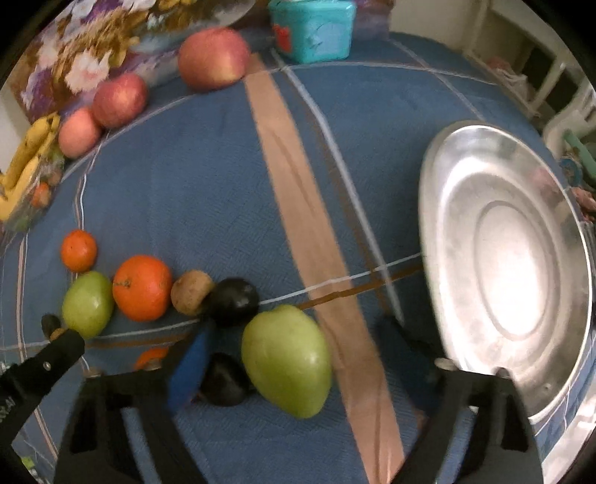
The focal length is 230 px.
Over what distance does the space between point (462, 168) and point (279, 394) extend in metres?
0.188

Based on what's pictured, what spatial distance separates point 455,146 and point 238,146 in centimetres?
15.5

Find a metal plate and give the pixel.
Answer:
(440, 208)

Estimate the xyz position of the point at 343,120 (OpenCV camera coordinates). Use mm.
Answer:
(36, -103, 152)

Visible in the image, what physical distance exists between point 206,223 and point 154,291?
54 mm

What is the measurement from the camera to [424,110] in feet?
0.523

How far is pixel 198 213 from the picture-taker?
5.42 inches

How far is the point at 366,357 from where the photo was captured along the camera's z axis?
110 millimetres

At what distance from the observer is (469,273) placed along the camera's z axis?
119 millimetres

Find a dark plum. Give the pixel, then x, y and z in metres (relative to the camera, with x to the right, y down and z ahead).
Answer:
(223,379), at (-0.036, 0.060, 0.096)

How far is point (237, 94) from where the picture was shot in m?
0.173

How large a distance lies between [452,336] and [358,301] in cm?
5.4

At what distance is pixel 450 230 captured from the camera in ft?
0.416

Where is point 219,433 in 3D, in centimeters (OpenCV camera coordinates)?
(-4.5, 10.5, 10.0)

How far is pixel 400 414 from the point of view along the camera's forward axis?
9.8cm

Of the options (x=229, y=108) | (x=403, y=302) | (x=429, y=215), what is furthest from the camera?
(x=229, y=108)

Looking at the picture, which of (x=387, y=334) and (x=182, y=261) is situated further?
(x=182, y=261)

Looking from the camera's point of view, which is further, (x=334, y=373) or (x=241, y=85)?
(x=241, y=85)

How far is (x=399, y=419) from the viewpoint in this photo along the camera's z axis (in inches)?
3.83
